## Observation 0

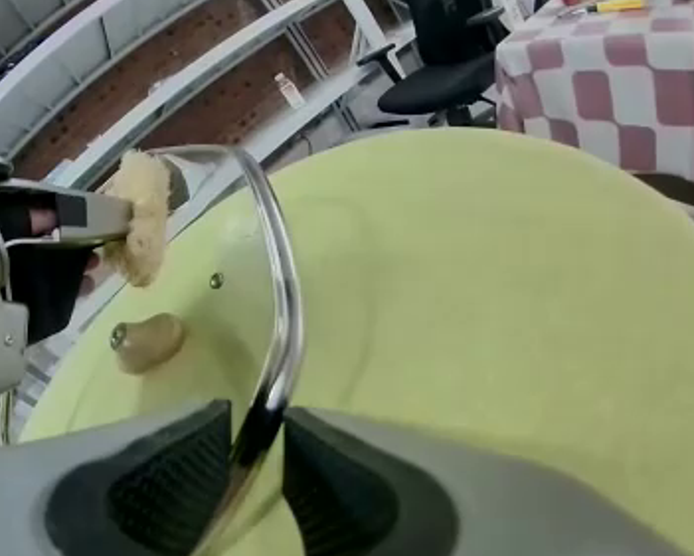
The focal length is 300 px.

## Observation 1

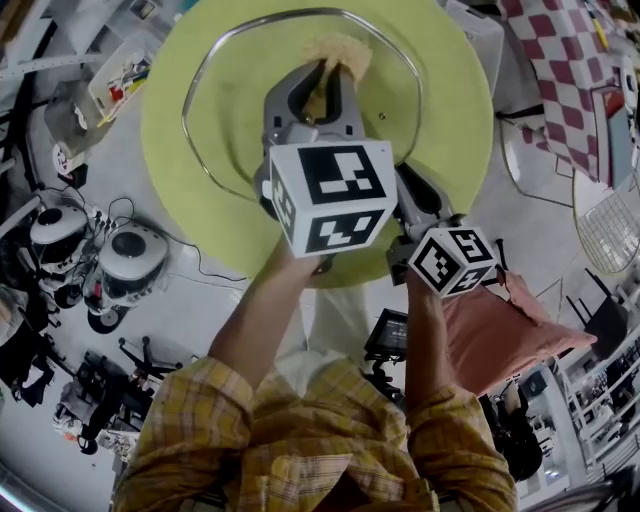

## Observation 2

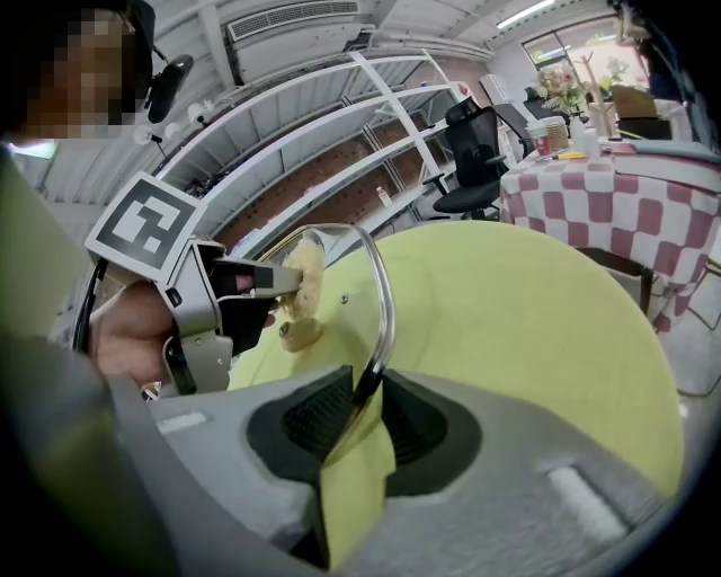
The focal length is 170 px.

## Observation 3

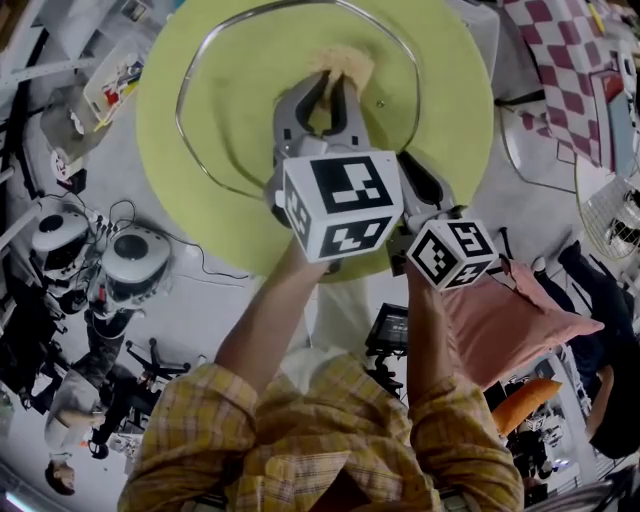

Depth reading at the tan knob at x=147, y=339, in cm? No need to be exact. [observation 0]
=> 18 centimeters
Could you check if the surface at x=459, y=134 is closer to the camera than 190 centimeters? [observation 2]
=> yes
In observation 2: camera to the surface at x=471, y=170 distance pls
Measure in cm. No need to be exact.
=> 115 centimeters
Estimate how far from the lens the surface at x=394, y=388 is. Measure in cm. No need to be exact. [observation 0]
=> 12 centimeters
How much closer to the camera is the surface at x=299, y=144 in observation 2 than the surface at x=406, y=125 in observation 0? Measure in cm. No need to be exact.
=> 59 centimeters
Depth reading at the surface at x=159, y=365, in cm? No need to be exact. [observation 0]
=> 19 centimeters
